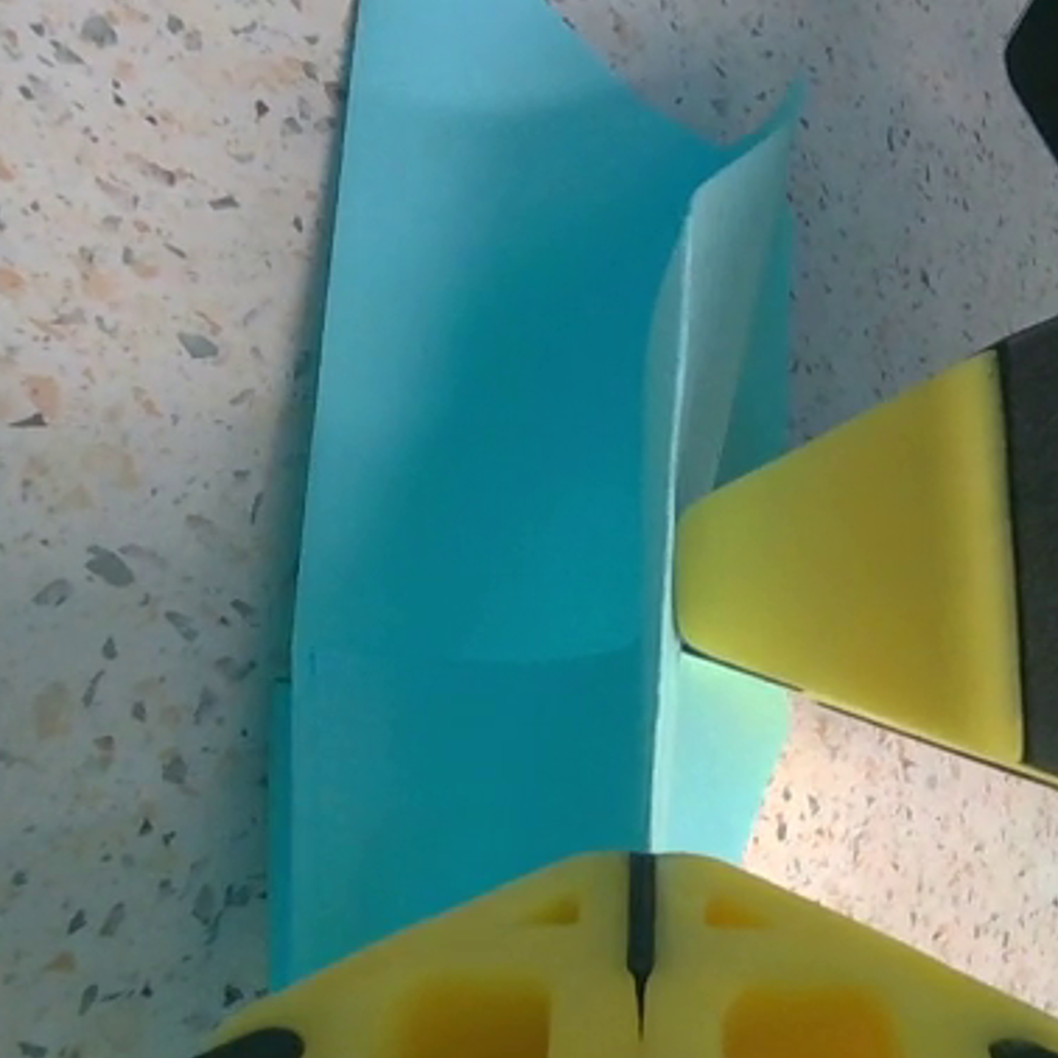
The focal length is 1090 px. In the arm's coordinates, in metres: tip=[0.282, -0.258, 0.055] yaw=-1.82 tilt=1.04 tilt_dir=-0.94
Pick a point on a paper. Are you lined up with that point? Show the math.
Paper: pixel (552, 359)
Spot straight below the gripper: (364, 883)
Offset right in the image ~ 0.025 m
Offset up in the image ~ 0.070 m
Image right, in the arm's axes = (cos(yaw), sin(yaw)) = (cos(-1.82), sin(-1.82)) = (-0.247, -0.969)
Image up, in the arm's axes = (-sin(yaw), cos(yaw)) = (0.969, -0.247)
Move = offset right * image right + offset up * image up = 0.025 * (-0.247, -0.969) + 0.070 * (0.969, -0.247) = (0.062, -0.042) m
Target = tip + move = (0.282, -0.258) + (0.062, -0.042) = (0.344, -0.300) m
Distance to move = sqrt(0.062**2 + (-0.042)**2) = 0.075 m
Lined up (within 0.02 m)? 0.075 >= 0.02, so no
